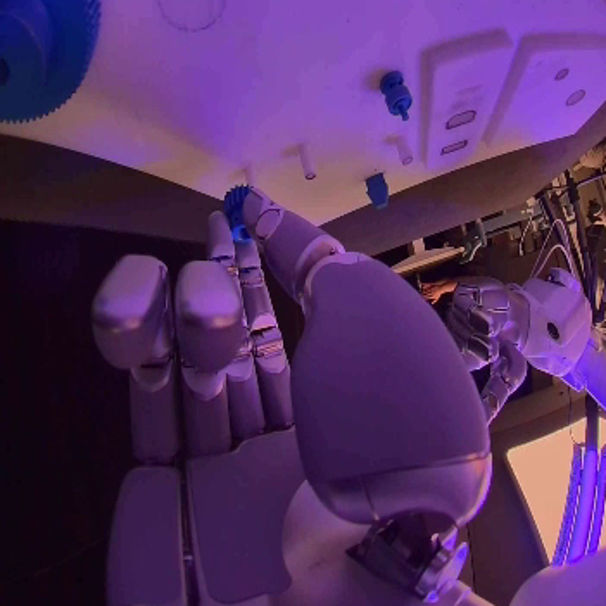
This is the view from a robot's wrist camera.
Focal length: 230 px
closer to camera (the surface at <430, 192> vs the surface at <396, 123>): the surface at <396, 123>
sensor-to-surface at <208, 180> distance: 14.8 cm
3D distance between the surface at <164, 111> and the surface at <479, 133>: 21.9 cm
measured depth of the surface at <496, 228>: 102.5 cm
est. distance the surface at <430, 192> to the surface at <496, 228>: 121.1 cm
the surface at <289, 63> distance from the surface at <208, 180>: 9.1 cm
the surface at <289, 63> or the surface at <479, 133> farther away: the surface at <479, 133>
